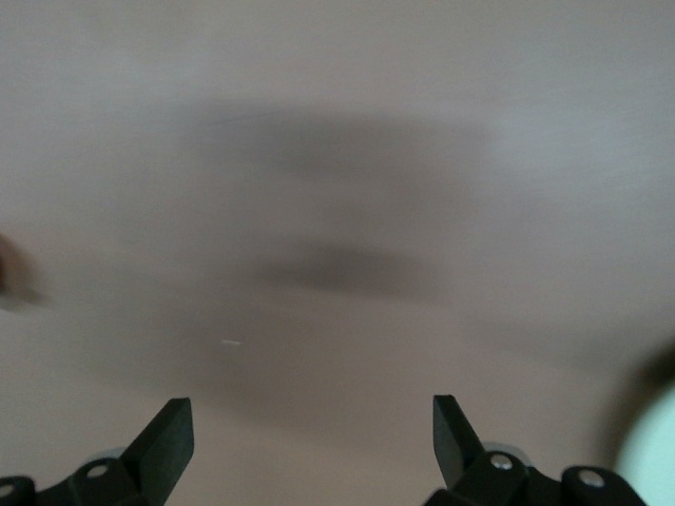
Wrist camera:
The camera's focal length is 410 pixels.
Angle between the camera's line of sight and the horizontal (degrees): 70
